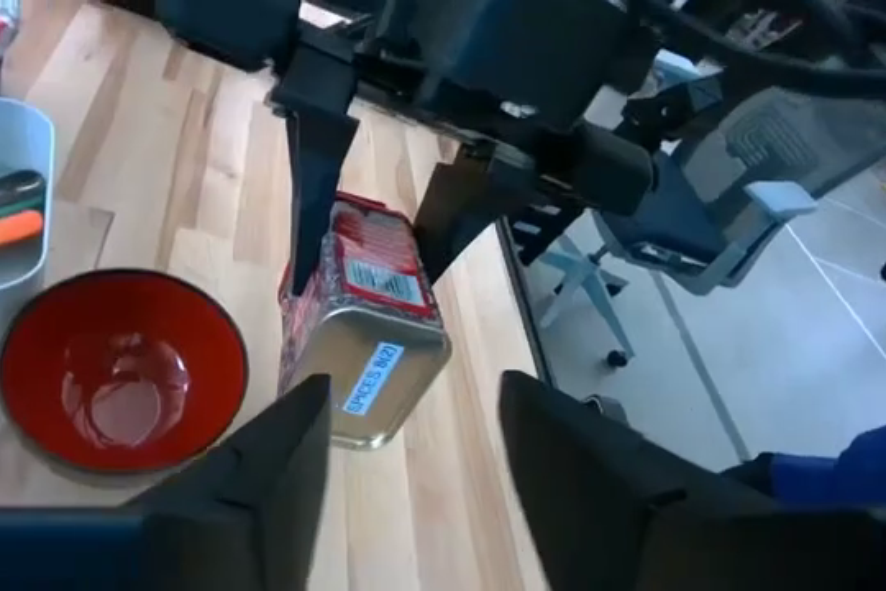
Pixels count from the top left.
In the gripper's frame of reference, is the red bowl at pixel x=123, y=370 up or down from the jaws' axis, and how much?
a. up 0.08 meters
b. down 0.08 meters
b
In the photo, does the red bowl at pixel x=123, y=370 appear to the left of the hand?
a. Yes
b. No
a
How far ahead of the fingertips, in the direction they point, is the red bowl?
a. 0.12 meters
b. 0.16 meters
b
